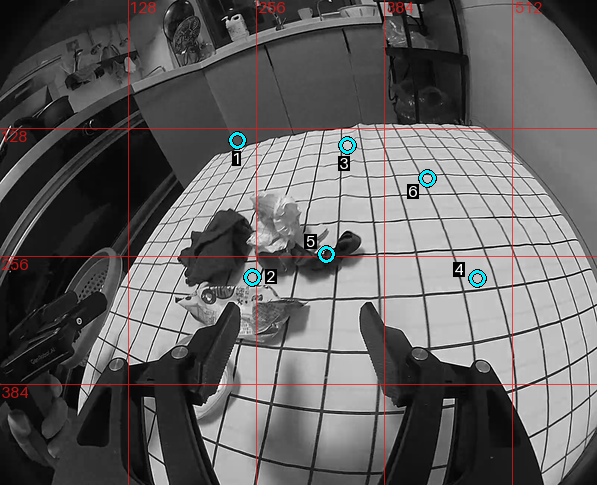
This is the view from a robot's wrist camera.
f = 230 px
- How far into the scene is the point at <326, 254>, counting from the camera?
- 20 cm
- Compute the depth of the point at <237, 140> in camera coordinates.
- 113 cm
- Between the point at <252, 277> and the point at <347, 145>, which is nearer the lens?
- the point at <252, 277>
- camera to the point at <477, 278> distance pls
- 16 cm
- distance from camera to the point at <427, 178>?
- 27 cm
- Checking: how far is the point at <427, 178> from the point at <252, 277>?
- 26 cm
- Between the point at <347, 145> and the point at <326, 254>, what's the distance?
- 27 cm
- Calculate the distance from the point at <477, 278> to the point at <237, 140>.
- 128 cm
